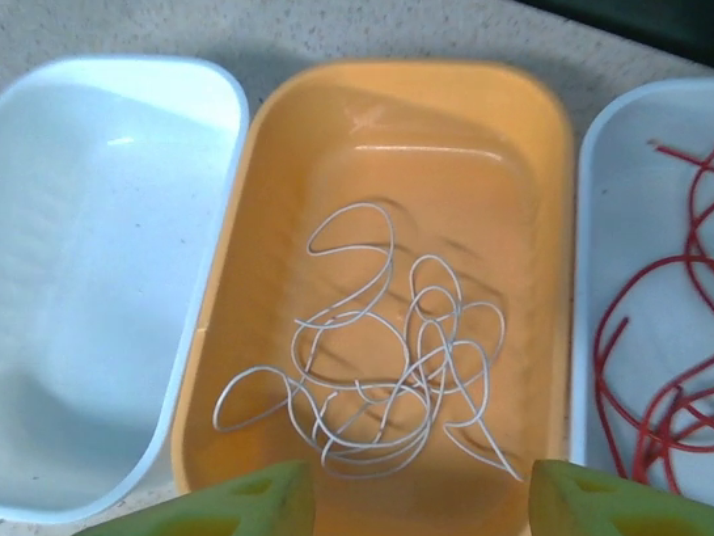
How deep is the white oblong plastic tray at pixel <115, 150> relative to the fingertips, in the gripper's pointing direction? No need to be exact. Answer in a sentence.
Along the gripper's pointing direction, the white oblong plastic tray at pixel <115, 150> lies ahead of the fingertips by 28 centimetres.
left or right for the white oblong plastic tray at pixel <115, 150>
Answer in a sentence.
Relative to the gripper, the white oblong plastic tray at pixel <115, 150> is on the left.
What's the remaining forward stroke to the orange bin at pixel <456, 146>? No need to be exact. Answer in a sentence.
Along the gripper's pointing direction, the orange bin at pixel <456, 146> lies ahead of the fingertips by 25 centimetres.
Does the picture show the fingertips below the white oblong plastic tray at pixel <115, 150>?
Yep.
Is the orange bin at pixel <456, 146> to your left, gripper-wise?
Nope.
